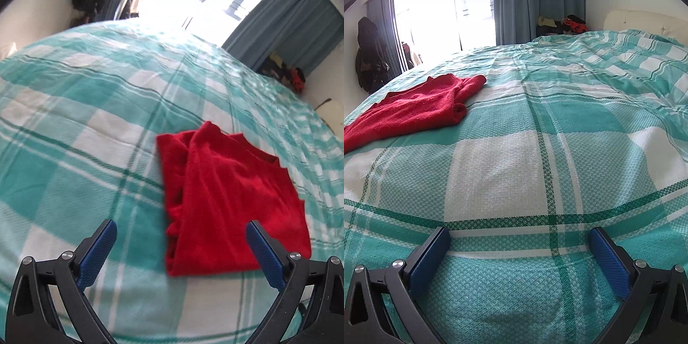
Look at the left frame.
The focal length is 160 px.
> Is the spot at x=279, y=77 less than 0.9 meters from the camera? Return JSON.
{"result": false}
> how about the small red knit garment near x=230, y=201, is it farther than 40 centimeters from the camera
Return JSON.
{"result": false}
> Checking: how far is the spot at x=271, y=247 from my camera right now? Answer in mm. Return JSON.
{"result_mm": 70}
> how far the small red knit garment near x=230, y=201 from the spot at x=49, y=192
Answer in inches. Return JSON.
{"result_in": 8.5}
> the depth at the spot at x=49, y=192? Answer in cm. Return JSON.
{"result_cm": 13.1}
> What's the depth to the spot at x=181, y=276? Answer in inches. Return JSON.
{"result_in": 5.6}
